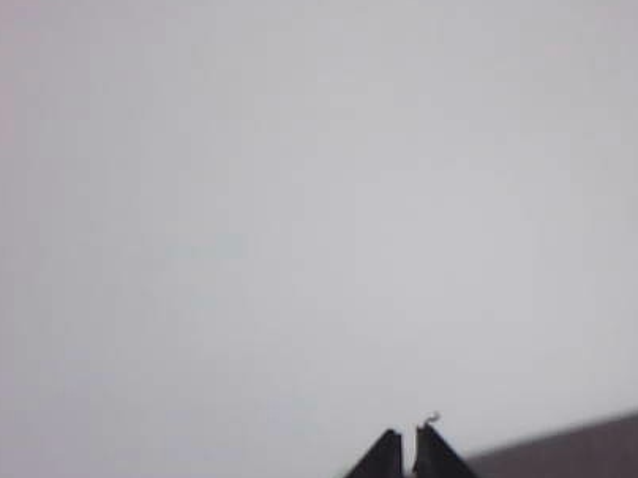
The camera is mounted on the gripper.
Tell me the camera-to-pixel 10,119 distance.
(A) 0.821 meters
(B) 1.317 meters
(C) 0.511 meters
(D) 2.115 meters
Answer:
(A)
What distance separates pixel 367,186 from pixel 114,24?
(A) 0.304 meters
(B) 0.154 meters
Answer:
(A)
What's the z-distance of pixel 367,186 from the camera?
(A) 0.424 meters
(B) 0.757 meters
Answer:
(B)
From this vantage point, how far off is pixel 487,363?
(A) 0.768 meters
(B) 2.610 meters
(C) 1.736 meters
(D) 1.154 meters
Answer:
(A)
